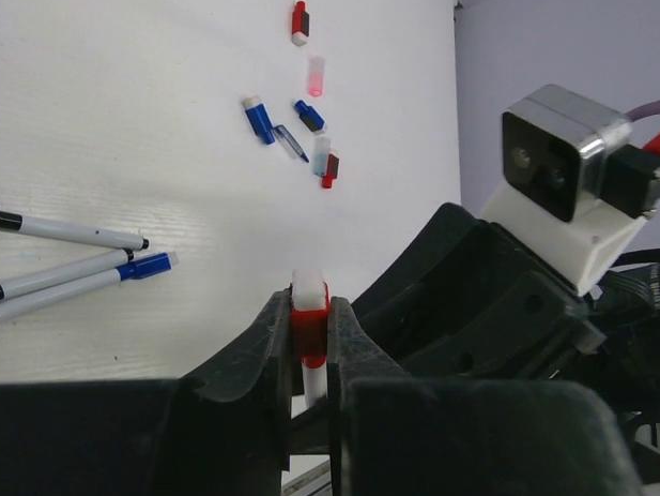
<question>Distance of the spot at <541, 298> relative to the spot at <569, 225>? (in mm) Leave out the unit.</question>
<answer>35</answer>
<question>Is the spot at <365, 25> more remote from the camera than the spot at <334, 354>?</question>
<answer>Yes</answer>
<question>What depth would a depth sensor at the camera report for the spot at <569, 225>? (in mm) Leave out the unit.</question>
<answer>167</answer>
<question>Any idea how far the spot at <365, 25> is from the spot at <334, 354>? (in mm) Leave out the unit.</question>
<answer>517</answer>
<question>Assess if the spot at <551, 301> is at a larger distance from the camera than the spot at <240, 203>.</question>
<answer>No</answer>
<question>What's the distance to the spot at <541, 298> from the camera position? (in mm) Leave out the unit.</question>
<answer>154</answer>
